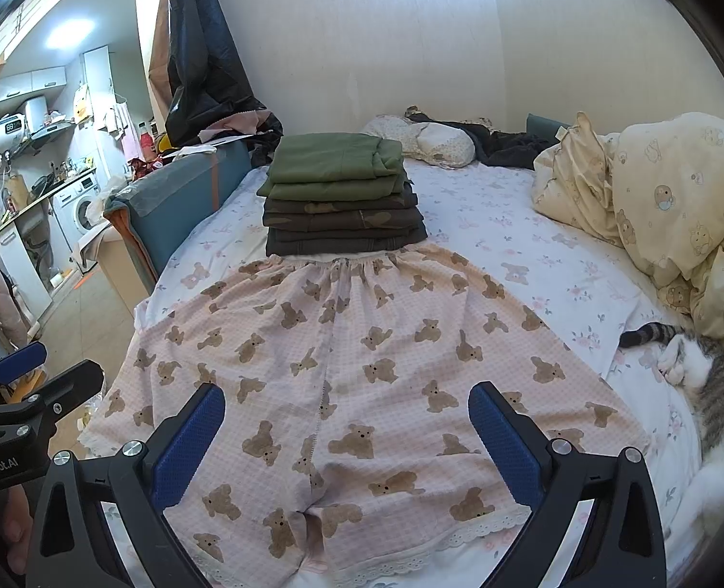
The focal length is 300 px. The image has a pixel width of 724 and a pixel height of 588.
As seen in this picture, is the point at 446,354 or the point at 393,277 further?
the point at 393,277

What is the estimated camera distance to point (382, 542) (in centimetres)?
17.9

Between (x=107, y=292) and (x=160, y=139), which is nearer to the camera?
(x=160, y=139)

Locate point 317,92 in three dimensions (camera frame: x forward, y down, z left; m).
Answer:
(1.307, -1.085, 0.223)

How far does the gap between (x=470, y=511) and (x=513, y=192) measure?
86.8 cm

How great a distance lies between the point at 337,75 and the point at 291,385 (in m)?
1.580

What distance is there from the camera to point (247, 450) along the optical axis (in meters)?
0.253

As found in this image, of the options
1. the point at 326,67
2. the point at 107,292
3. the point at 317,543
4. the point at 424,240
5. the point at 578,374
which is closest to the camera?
the point at 317,543

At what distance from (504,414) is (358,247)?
48.4 cm

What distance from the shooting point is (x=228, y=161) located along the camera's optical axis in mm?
929

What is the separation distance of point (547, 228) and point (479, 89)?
1.284 metres

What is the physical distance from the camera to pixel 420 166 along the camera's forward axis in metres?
1.061

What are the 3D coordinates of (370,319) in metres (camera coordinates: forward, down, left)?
(0.408, 0.036, -0.012)

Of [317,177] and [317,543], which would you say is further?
[317,177]

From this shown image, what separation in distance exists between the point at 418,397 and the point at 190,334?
0.343 m

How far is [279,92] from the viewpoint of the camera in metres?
1.276

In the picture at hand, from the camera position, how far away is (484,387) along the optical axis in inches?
3.92

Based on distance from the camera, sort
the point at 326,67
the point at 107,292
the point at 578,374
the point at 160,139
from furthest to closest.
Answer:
the point at 107,292 > the point at 326,67 > the point at 160,139 > the point at 578,374

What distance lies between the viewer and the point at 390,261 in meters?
0.512

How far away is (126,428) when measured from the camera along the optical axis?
10.02 inches

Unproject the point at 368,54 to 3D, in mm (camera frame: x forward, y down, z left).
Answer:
(1196, -1281, -52)

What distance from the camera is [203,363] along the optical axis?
35.0 cm

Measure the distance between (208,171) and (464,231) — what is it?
74.4 centimetres
